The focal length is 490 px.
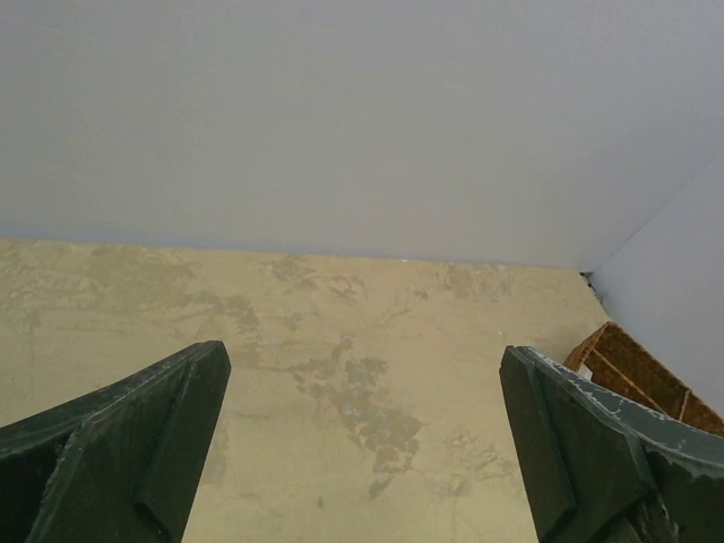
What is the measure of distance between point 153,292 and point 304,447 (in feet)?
0.82

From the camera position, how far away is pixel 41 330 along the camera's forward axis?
0.50m

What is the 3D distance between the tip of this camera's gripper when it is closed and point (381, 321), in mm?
525

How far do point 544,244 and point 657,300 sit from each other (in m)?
0.24

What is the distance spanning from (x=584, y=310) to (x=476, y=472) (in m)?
0.43

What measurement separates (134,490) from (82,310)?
0.50 metres

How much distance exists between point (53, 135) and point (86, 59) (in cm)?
8.9

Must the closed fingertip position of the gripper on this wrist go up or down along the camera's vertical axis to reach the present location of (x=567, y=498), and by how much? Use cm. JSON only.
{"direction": "down", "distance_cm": 2.1}

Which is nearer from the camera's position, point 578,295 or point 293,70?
point 293,70

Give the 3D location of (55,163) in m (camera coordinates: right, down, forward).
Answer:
(-0.304, -0.107, 0.498)

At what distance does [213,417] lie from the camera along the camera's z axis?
14.0 cm

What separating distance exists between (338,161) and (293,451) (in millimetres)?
331

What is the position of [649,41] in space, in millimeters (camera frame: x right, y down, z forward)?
(345, -276, 563)

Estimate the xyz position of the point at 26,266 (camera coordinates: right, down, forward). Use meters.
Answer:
(-0.360, -0.005, 0.540)

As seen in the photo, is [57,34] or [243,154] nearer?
[57,34]

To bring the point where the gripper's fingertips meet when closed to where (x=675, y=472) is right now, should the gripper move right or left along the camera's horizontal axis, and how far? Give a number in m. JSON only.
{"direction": "right", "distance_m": 0.040}

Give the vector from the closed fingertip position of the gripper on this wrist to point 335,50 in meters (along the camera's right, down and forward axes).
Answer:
(-0.026, -0.240, 0.328)

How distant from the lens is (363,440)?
1.784ft

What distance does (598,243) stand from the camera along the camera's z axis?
2.951 ft

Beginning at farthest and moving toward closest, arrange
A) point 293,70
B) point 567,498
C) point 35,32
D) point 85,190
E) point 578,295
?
point 578,295 > point 85,190 > point 293,70 > point 35,32 > point 567,498

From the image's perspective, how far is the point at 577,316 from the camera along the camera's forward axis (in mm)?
848

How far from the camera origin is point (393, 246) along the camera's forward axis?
0.74 metres

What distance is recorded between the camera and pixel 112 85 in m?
0.45

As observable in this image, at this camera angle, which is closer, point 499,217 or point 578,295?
point 499,217

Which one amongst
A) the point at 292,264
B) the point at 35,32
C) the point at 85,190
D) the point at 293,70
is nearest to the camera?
the point at 35,32

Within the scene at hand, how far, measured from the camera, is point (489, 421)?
625 millimetres

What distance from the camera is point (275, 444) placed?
1.658 ft
